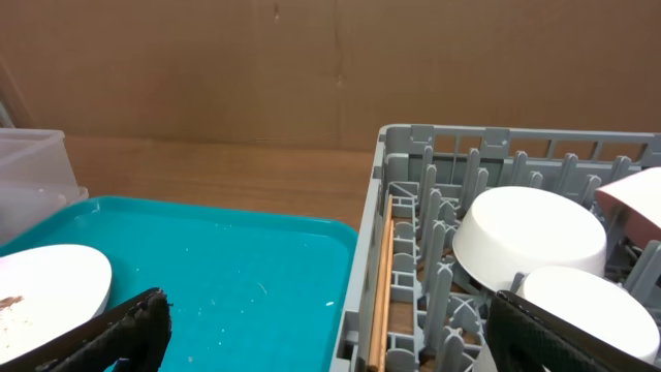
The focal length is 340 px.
the surface at [416, 65] z-depth (centimetres): 53.5
the surface at [133, 194] z-depth (centimetres): 51.3
the surface at [509, 154] z-depth (centimetres): 44.1
the surface at [408, 181] z-depth (centimetres): 46.3
the surface at [305, 164] z-depth (centimetres): 58.4
the surface at [485, 120] z-depth (centimetres): 55.4
the surface at [42, 71] range from camera (centimetres): 71.9
